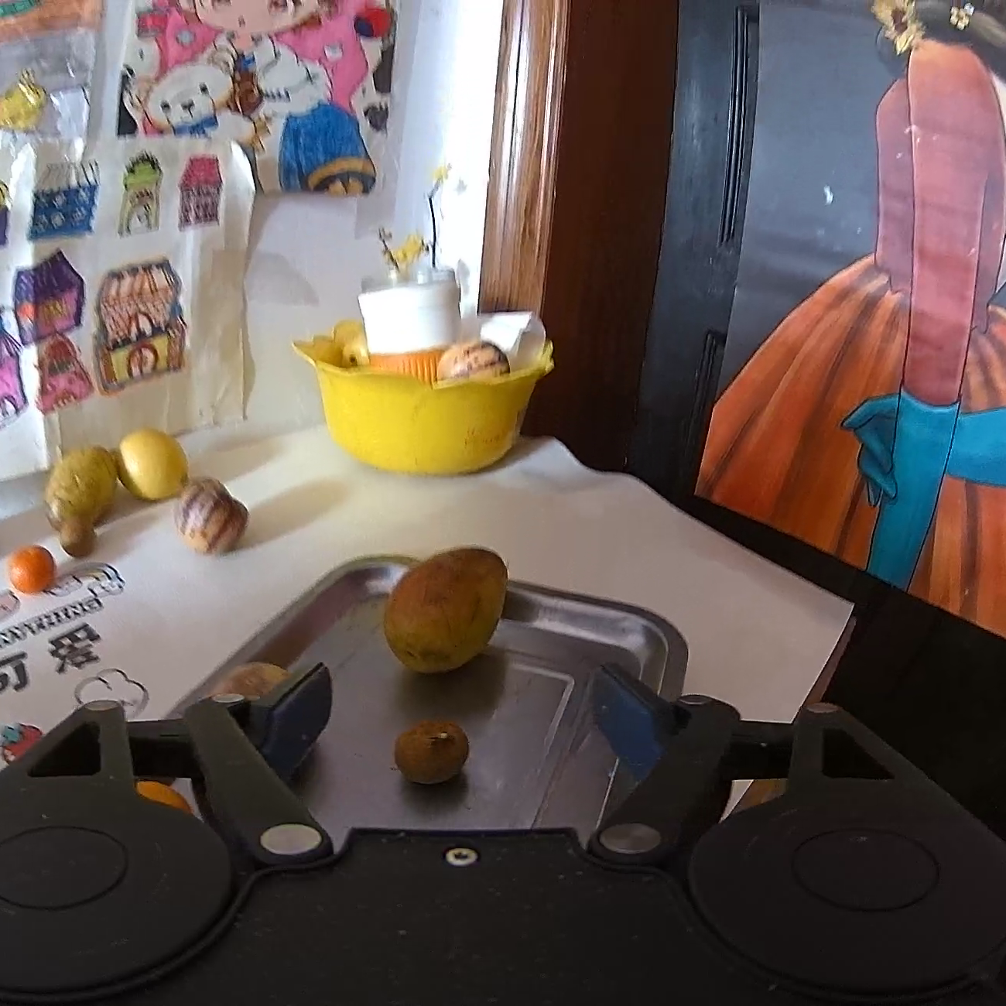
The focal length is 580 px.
If the camera faces along -z, as in OpenGL, which would have the smaller z coordinate, the mango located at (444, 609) or the white jar?
the white jar
Two claims: the small brown fruit located at (78, 535) is to the left of the white jar, or the small brown fruit located at (78, 535) is to the right of the white jar, from the camera's view. Which direction appears in the true claim: left or right?
left
In OpenGL-style texture coordinates with v = 0 at the bottom of the image, which has the greater v, the small brown fruit located at (78, 535) or the white jar?
the white jar
With y measured downward from the top of the image, whose center has the lower y number, the white jar or the small brown fruit located at (78, 535)?
the white jar
Someone behind the camera has a finger on the white jar. Should I tell them to slide it left or right to reach the small brown fruit located at (78, 535)?
left
Which one would leave more free room on a small plate if set down on it, the small brown-yellow fruit located at (431, 752) or the white jar?
the small brown-yellow fruit
